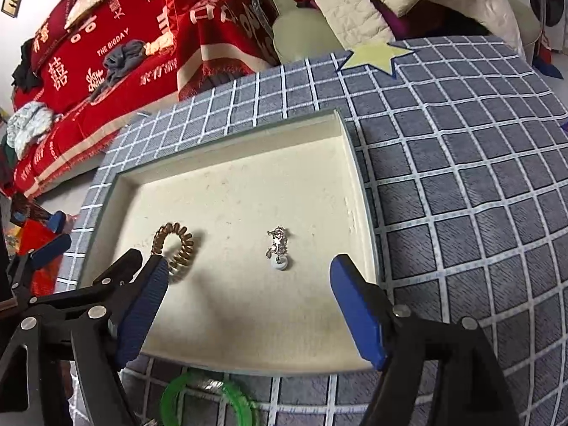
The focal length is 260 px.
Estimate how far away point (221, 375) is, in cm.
16.0
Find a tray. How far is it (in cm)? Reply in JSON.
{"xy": [237, 314], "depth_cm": 18.4}
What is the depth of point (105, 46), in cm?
132.4
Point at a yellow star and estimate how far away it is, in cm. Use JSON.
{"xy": [379, 55], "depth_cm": 29.3}
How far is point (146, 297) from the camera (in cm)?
9.0
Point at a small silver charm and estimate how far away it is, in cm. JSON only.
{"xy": [277, 256], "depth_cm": 19.7}
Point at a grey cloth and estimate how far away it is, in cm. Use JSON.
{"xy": [127, 57], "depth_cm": 116.0}
